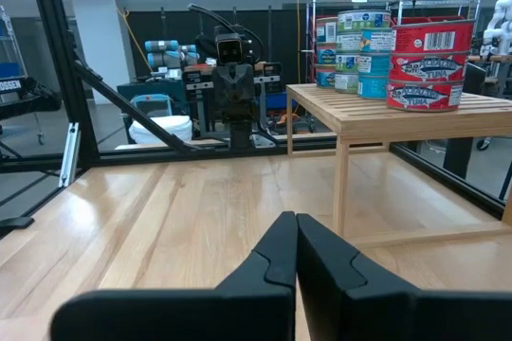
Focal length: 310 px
which way must the blue-labelled can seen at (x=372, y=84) travel sideways to end up centred in the photo? Left.
Is the red-labelled tin seen at (x=413, y=66) narrow enough for a 0.012 m grip? (yes/no) No.
